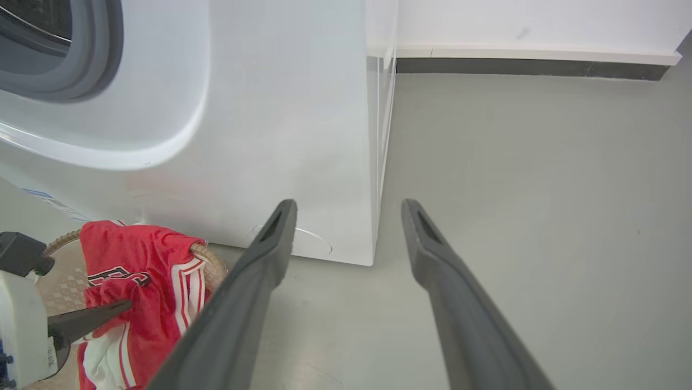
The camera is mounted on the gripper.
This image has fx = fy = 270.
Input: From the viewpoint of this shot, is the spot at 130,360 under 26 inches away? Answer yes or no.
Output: yes
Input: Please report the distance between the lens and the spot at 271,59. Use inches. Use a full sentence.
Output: The spot at 271,59 sits 6.1 inches from the camera.
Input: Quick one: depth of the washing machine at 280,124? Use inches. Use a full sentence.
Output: Measured from the camera, the washing machine at 280,124 is 7.7 inches away.
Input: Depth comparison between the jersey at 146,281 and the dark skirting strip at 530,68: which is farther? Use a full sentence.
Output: Of the jersey at 146,281 and the dark skirting strip at 530,68, the more remote from the camera is the dark skirting strip.
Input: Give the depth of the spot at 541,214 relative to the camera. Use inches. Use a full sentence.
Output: The scene depth at the spot at 541,214 is 18.0 inches.
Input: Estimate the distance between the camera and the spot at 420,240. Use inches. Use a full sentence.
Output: The spot at 420,240 lies at roughly 3.5 inches from the camera.
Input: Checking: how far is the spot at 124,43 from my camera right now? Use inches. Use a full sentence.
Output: The camera sees the spot at 124,43 at a depth of 7.3 inches.
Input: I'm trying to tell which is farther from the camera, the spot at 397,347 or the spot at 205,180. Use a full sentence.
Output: Of the spot at 397,347 and the spot at 205,180, the more distant from the viewpoint is the spot at 397,347.
